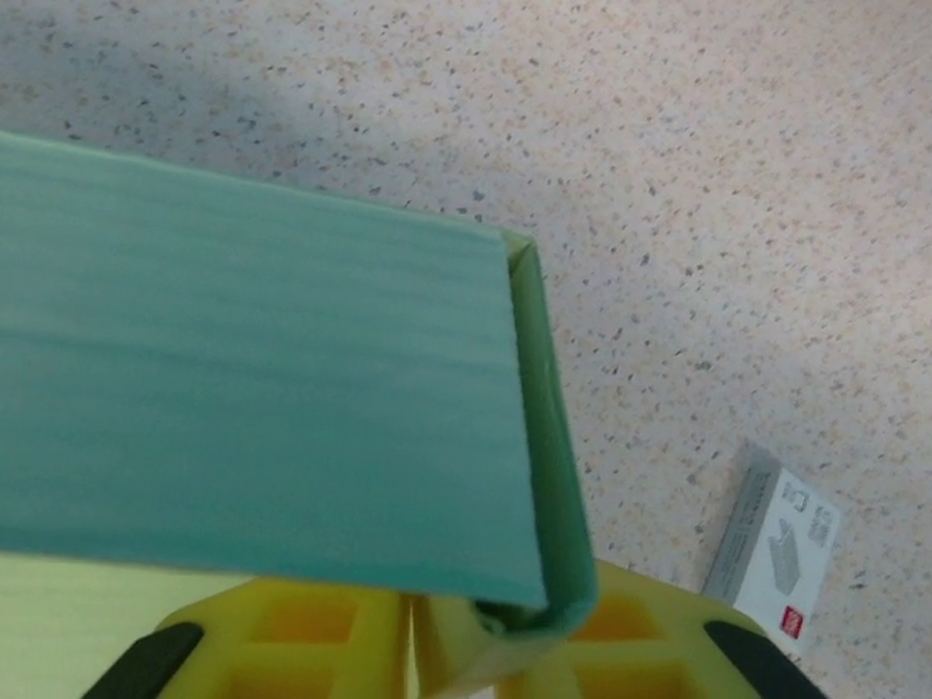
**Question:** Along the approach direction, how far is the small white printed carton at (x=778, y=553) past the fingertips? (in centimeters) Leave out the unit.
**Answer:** 8.3

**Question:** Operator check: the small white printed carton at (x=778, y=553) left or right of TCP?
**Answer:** right

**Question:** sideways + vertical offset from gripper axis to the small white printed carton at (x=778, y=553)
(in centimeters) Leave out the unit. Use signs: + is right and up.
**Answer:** 11.4, -8.5

